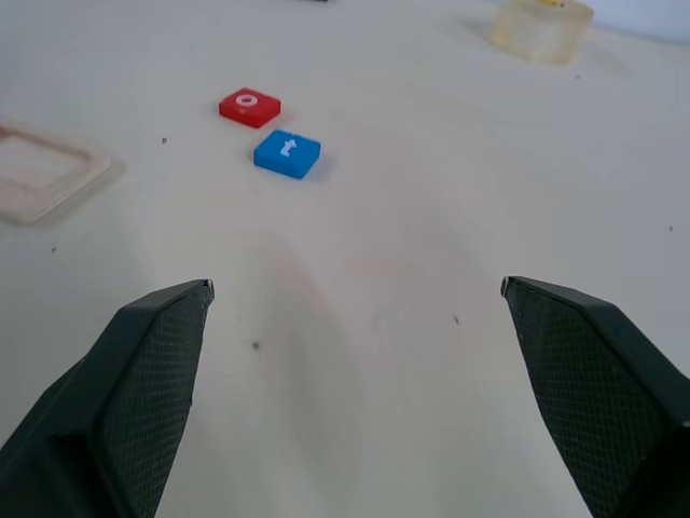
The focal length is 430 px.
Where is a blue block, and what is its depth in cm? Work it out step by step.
Location: (286, 153)
Endpoints: (259, 144), (314, 162)
Span in the image = √((314 − 259)² + (162 − 144)²) = 58 px
True span ≈ 3.4 cm
Distance from the camera = focal length × true span ÷ span in the image = 430 × 3.4 ÷ 58 = 25.2 cm
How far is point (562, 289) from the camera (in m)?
0.09
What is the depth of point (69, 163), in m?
0.23
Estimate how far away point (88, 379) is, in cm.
6.1
